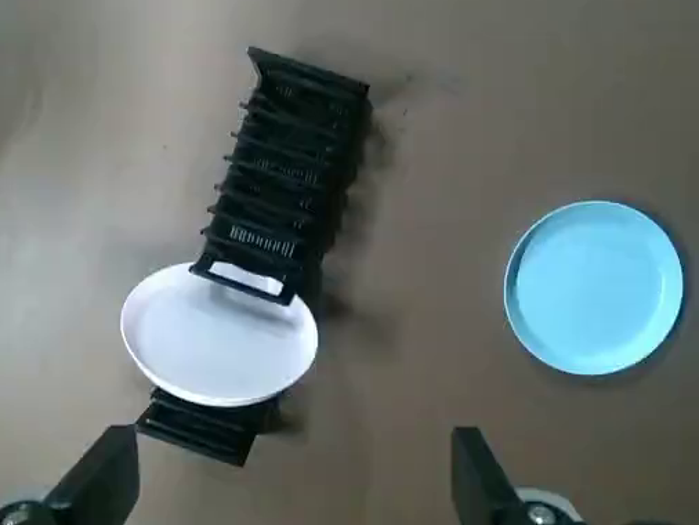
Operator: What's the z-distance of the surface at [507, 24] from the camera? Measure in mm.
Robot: 556 millimeters
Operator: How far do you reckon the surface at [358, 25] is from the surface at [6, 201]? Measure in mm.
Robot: 444 millimeters
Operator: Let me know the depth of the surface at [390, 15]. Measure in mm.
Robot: 557 millimeters
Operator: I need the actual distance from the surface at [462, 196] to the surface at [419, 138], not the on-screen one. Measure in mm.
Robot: 78 millimeters
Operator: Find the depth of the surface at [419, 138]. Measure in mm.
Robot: 573 millimeters
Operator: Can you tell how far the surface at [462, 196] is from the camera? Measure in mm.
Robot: 579 millimeters
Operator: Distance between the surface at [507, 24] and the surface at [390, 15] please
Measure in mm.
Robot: 123 millimeters
